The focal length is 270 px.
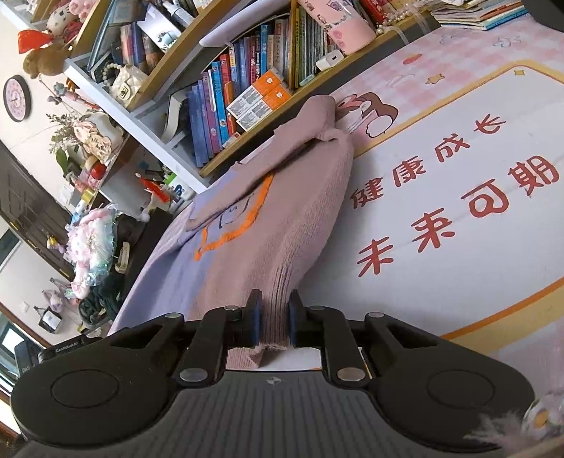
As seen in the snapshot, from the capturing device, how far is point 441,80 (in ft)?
0.735

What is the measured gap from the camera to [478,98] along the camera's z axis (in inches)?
6.34

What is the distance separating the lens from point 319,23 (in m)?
0.429

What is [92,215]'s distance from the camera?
2.390 ft

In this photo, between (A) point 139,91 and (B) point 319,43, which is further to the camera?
(A) point 139,91

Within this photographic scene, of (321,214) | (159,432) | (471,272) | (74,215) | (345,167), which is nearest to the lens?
(159,432)

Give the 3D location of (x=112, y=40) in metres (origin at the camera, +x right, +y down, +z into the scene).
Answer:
(-0.454, -0.520, 0.481)

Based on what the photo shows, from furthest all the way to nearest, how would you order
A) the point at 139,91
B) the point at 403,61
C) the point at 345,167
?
the point at 139,91 → the point at 403,61 → the point at 345,167

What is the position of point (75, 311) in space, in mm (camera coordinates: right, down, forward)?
(-1997, 797, 1942)

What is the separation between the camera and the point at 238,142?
2.086 feet

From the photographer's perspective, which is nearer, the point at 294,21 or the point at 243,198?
the point at 243,198

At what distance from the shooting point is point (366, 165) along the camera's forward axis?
22.3cm

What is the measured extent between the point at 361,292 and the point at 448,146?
12.2 cm

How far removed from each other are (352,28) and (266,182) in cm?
37.4

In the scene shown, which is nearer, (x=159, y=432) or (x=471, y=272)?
(x=159, y=432)

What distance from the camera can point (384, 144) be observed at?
0.226 m

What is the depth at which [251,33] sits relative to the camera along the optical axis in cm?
50.3

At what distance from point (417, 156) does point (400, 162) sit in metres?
0.015

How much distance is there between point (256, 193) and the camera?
13.90 inches

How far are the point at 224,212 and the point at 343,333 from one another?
350mm

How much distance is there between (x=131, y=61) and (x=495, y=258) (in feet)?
2.717

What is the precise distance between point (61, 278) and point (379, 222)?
2920 millimetres

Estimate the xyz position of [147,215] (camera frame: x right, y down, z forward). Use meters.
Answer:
(-0.442, -0.045, 0.805)
